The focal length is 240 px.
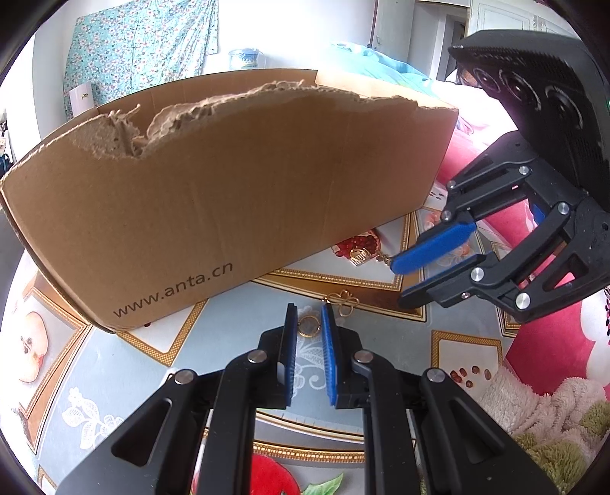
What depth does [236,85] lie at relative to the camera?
0.741 ft

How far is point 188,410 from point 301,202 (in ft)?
0.359

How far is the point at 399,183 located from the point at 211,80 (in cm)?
24.5

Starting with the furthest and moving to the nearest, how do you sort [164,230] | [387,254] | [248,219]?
[387,254] > [248,219] > [164,230]

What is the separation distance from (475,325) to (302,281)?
0.132 metres

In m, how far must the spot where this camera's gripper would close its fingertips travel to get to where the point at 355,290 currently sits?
0.041

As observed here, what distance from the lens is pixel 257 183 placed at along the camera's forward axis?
100 millimetres

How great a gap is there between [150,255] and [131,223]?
0.020 m

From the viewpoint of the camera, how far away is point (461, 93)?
401 mm

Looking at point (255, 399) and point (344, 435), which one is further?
point (344, 435)

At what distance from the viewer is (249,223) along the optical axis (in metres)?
0.114

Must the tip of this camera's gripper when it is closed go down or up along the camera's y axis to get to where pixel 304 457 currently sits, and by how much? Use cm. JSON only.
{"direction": "down", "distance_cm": 6.0}

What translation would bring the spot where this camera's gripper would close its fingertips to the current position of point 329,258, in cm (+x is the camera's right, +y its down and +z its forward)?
(1.7, -3.4, 3.7)

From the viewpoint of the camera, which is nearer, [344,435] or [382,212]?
[344,435]

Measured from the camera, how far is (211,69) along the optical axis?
1.392 meters

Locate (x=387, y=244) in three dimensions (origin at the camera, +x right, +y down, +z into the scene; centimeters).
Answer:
(6.7, -1.0, 18.3)

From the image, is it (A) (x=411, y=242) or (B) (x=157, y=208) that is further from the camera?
(A) (x=411, y=242)

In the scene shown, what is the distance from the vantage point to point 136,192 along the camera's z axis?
0.068 meters

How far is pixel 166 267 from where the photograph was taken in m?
0.101

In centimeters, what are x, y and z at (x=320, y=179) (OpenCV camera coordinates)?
(0.8, -4.1, 11.9)

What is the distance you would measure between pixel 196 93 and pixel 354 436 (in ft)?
1.126

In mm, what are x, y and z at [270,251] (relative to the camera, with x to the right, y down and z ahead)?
(-21, -3, 139)

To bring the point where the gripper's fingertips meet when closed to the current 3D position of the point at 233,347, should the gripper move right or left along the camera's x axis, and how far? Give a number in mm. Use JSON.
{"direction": "left", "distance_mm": 39}

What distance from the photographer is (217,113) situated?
6.7 centimetres

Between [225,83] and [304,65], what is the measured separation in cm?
219.4

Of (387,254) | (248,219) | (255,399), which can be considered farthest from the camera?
(387,254)

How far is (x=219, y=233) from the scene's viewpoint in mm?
107
